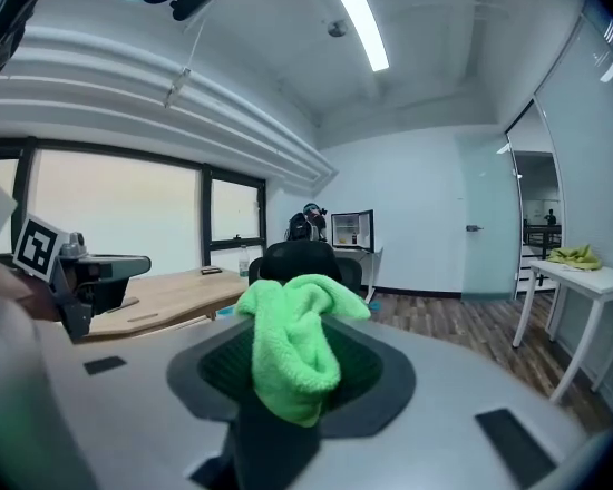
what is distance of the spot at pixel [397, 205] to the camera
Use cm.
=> ~229.2 centimetres.
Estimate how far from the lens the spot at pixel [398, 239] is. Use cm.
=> ~232.6 centimetres.
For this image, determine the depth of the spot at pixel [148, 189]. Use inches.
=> ~42.7 inches.
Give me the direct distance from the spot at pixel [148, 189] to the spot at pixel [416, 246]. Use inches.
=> ~126.3 inches.
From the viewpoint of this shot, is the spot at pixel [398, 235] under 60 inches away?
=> No.
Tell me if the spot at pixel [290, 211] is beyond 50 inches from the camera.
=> Yes.
